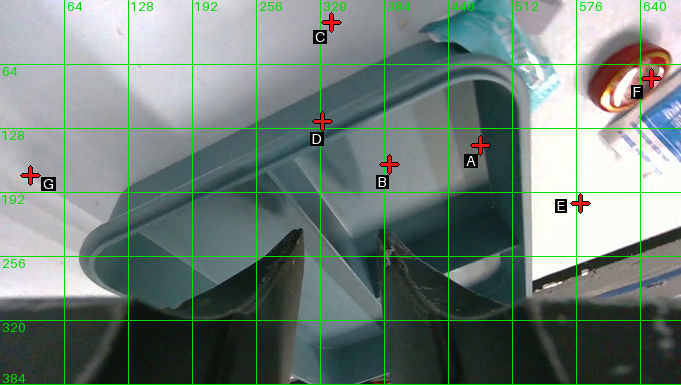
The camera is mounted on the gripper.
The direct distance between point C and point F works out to 4.9 inches.
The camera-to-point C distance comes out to 4.0 inches.
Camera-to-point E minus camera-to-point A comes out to 1.9 inches.
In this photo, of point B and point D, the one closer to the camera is point D.
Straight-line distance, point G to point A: 6.7 inches.
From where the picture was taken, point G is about 4.7 inches away.
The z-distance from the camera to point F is 5.1 inches.
